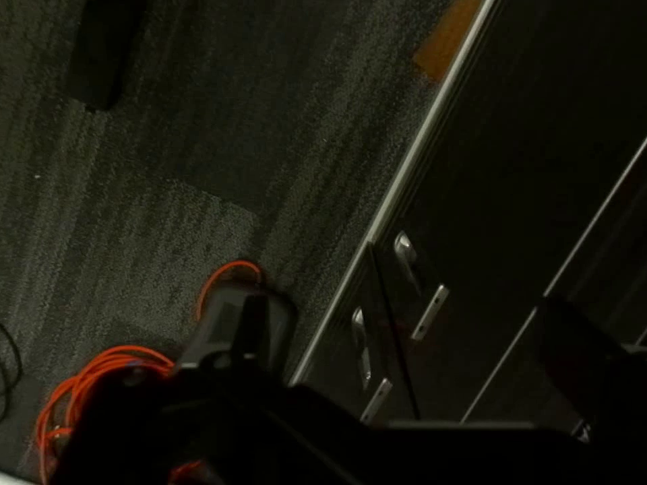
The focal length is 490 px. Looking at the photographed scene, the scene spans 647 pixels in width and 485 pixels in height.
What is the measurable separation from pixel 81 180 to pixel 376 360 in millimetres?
638

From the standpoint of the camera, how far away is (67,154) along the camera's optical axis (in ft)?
2.696

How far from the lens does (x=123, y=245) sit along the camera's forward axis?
0.873 m

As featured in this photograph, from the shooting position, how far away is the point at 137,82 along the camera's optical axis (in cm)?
78.5

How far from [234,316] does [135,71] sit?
17.23 inches

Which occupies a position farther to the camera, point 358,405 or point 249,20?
point 249,20

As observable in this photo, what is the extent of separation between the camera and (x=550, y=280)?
24.9 centimetres

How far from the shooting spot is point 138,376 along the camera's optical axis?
0.108 metres

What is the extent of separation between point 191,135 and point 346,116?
0.839ft

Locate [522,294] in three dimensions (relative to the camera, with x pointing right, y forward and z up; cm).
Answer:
(10.7, 26.8, -2.8)

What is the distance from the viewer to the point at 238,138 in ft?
2.675

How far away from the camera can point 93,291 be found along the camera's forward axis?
90.1cm

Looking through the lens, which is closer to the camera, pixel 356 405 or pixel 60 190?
pixel 356 405

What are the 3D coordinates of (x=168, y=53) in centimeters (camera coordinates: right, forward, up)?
(-24.3, 77.1, 29.6)

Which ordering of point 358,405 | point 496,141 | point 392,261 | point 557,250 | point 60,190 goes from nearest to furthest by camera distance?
point 557,250 → point 496,141 → point 358,405 → point 392,261 → point 60,190

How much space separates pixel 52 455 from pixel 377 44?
39.50 inches

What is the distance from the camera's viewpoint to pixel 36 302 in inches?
35.73

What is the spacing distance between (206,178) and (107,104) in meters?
0.189

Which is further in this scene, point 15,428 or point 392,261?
point 15,428

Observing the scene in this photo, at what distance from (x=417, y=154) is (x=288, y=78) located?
27.1 cm

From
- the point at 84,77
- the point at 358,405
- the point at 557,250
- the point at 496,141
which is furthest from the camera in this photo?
the point at 84,77

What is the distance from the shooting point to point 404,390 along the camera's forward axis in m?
0.363

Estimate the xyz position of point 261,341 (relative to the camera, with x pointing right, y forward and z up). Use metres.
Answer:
(-0.016, 0.128, -0.026)
